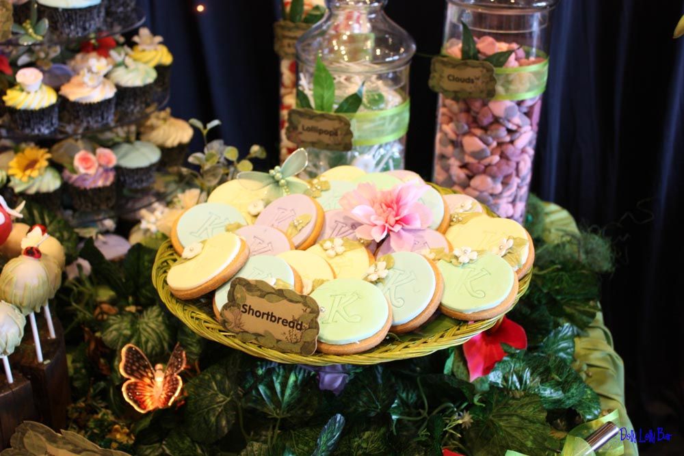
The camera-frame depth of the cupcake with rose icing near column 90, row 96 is 124.7cm.
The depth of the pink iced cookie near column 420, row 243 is 97.0cm.
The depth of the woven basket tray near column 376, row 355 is 86.8cm.
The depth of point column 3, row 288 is 93.6cm.
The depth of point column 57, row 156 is 129.1cm.
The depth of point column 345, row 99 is 115.1cm.
